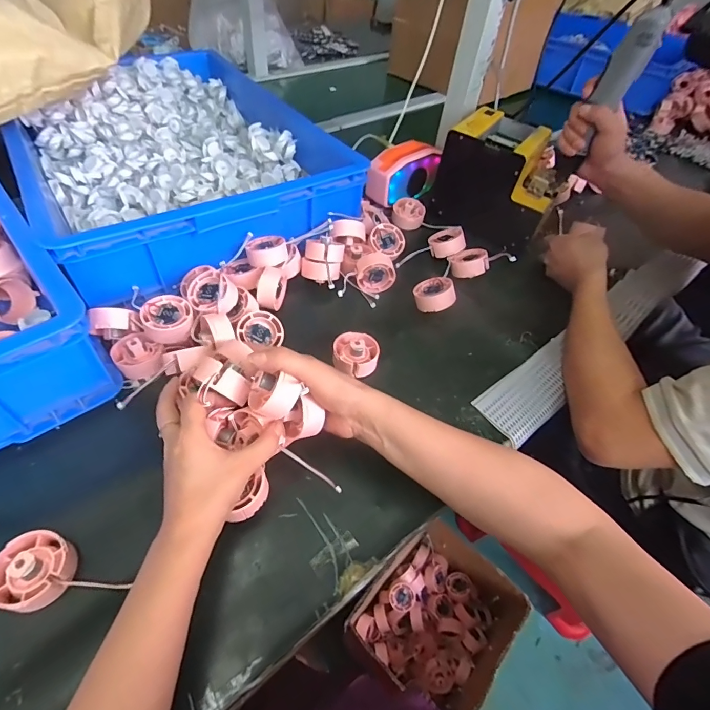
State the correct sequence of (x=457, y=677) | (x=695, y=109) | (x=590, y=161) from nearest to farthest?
(x=590, y=161) < (x=457, y=677) < (x=695, y=109)

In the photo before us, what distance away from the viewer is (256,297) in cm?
51.3

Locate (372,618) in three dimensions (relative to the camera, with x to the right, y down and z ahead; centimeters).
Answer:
(3.5, 54.4, 83.4)

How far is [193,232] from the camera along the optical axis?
1.582 ft

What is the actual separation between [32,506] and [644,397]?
58.6 cm

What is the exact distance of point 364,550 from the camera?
360 mm

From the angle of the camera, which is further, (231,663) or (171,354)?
(171,354)

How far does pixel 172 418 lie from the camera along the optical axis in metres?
0.355

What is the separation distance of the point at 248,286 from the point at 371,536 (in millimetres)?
339

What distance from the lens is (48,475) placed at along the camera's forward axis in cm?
38.9

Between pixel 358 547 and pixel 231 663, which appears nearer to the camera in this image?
pixel 231 663

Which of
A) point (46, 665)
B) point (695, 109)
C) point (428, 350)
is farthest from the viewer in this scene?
point (695, 109)

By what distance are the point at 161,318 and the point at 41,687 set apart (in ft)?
1.062

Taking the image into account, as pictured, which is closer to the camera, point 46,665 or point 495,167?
point 46,665

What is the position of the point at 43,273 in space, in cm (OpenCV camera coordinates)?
(-29.4, -7.7, 38.2)

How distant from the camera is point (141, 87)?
2.384 feet

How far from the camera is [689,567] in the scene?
0.539m

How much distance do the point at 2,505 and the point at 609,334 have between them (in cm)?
63.7

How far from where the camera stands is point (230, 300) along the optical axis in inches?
19.15

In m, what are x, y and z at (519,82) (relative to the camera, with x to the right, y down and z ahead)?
(0.517, -0.857, 1.272)

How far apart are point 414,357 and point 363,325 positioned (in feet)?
0.276

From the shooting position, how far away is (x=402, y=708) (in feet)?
1.369

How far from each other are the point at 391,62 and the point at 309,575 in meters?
1.339
